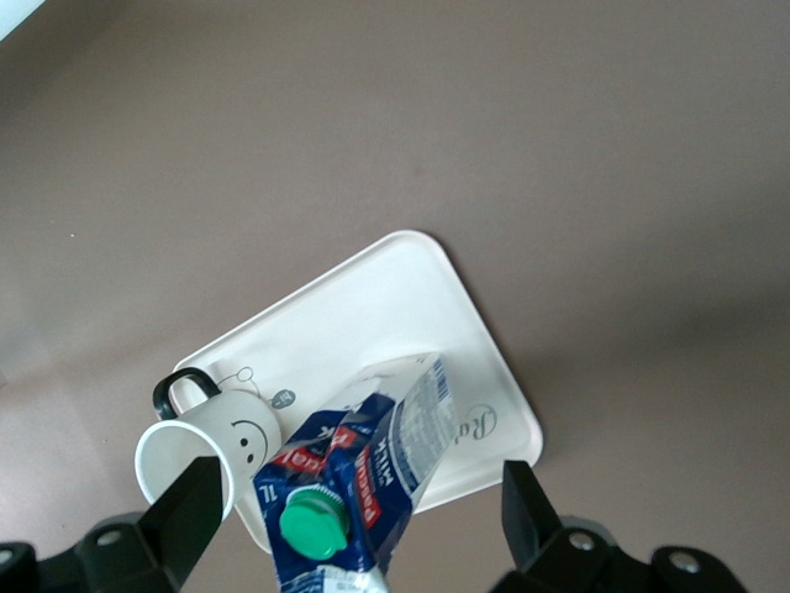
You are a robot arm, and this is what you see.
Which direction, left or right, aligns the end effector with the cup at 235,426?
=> The answer is left.
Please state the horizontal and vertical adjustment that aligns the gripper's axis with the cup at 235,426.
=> It's 12.2cm left and 7.3cm down.
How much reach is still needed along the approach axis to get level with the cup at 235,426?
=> Still 22.5cm.
